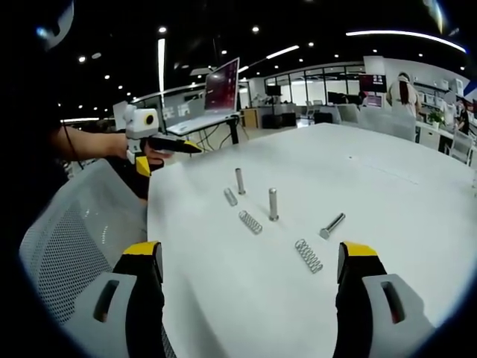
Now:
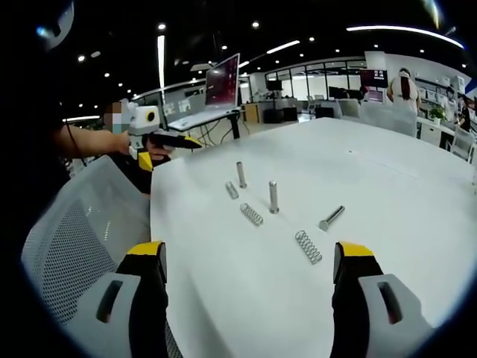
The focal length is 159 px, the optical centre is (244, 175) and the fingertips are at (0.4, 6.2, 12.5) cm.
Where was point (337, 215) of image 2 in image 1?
[338, 223]
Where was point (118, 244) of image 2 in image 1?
[115, 248]
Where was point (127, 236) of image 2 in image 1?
[124, 240]
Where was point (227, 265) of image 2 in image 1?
[225, 273]
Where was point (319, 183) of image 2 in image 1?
[319, 189]
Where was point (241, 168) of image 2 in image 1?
[240, 175]
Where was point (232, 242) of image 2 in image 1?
[231, 250]
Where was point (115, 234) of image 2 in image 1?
[112, 238]
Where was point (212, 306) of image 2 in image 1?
[209, 311]
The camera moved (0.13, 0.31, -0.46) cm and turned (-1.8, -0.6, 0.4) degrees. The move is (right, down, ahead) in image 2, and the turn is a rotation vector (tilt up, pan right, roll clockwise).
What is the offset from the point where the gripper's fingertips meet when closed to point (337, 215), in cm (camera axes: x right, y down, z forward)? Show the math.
Same point in image 1: (338, 223)
Lens distortion: too large to triangulate
Depth ≈ 22.3 cm
Right of the camera ≈ 15.2 cm
Down from the camera ≈ 6.6 cm
Offset = (right, down, depth) - fingertips = (15.2, 6.6, 22.3) - (0.4, 6.2, 12.5) = (14.8, 0.4, 9.8) cm
Would closing now pinch that exact spot? no
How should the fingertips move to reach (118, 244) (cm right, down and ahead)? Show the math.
Same point in image 1: (115, 248)
Lens distortion: too large to triangulate
Depth ≈ 18.0 cm
Right of the camera ≈ -21.0 cm
Down from the camera ≈ 11.4 cm
Offset = (right, down, depth) - fingertips = (-21.0, 11.4, 18.0) - (0.4, 6.2, 12.5) = (-21.4, 5.2, 5.5) cm
Would closing now pinch that exact spot? no
